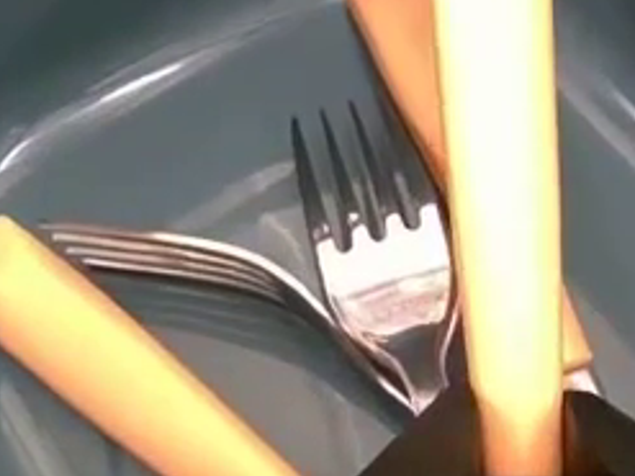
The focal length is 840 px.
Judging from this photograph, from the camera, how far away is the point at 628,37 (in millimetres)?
187

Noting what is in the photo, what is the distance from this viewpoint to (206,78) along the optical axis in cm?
20.1

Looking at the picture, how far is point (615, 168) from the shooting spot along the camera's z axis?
18.4cm

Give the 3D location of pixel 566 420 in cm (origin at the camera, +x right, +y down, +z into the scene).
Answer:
(2.9, 2.1, 9.3)

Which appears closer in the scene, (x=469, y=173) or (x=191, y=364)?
(x=469, y=173)

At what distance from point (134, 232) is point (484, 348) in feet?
0.341

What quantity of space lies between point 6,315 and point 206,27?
0.081 metres

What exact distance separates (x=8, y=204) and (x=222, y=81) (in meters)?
0.054

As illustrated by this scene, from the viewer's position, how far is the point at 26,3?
0.182 m

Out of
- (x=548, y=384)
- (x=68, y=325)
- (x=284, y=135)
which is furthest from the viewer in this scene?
(x=284, y=135)

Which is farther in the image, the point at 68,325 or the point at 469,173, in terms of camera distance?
the point at 68,325

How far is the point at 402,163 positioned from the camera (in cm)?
18.1

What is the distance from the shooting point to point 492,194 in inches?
3.79

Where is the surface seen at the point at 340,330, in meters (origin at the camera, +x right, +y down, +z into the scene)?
(0.005, 0.019, 0.167)

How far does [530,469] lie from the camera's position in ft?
0.296

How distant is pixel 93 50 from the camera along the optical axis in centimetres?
19.5

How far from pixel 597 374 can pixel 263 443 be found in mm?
68

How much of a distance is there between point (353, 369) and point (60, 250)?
0.064m

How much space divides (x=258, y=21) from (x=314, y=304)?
75 millimetres

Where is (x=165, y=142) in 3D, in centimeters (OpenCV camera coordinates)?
(-3.3, -2.1, 19.5)

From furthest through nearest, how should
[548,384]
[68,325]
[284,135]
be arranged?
[284,135]
[68,325]
[548,384]

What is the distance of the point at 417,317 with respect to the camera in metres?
0.164

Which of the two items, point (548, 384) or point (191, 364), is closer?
point (548, 384)
